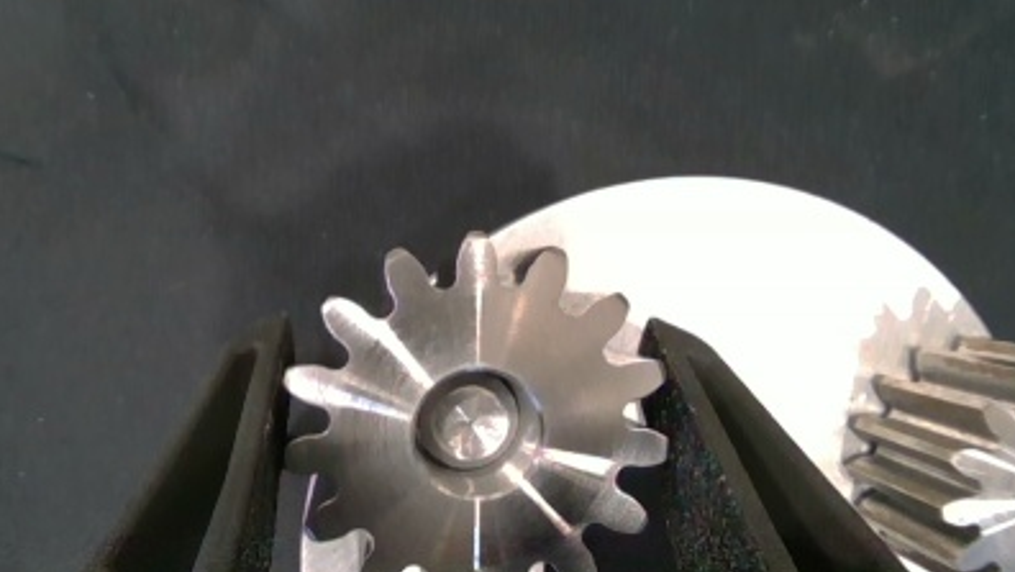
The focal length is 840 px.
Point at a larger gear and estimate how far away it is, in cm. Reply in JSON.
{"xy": [478, 445], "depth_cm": 10.7}
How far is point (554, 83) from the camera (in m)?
0.153
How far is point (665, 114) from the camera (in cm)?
15.5
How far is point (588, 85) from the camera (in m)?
0.154
